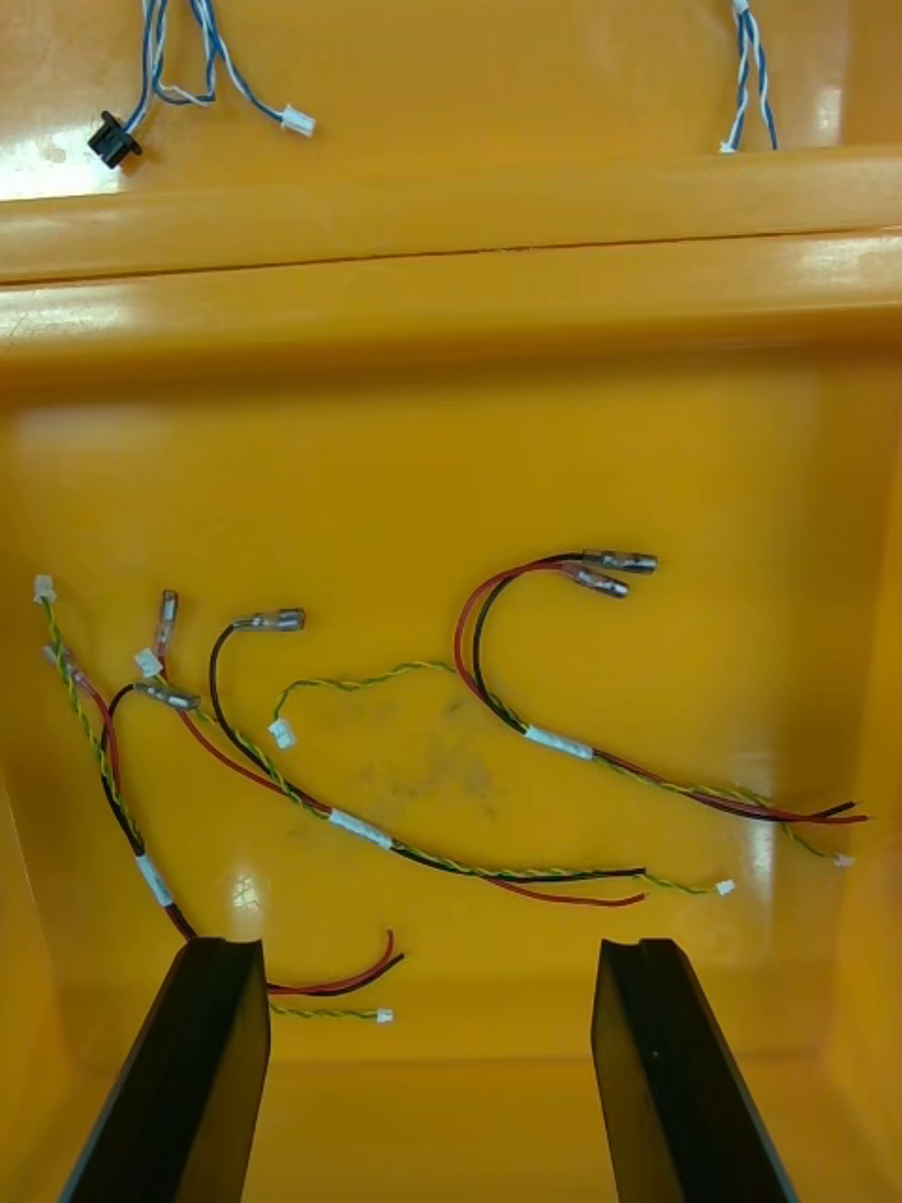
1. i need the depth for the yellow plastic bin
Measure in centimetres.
~15.2 cm
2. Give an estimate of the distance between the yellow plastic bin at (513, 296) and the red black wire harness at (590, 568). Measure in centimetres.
~10.2 cm
